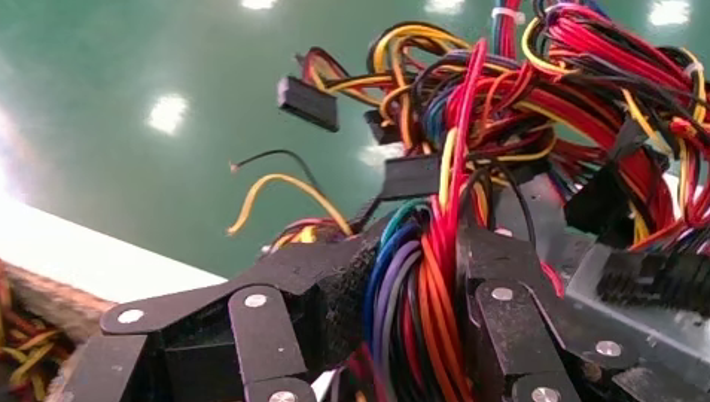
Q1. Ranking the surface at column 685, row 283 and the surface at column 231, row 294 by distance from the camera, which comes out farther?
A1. The surface at column 685, row 283 is the more distant one.

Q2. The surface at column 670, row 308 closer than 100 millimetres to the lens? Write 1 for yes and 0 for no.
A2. 0

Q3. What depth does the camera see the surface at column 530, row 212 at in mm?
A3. 297 millimetres or so.

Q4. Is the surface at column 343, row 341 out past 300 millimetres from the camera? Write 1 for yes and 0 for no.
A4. 0

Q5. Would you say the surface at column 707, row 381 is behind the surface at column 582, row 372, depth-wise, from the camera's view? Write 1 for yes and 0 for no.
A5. 1

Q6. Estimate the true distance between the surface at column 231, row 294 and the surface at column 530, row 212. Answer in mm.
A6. About 207 millimetres apart.

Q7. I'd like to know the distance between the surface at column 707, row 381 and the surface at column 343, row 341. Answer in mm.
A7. It's about 180 millimetres.

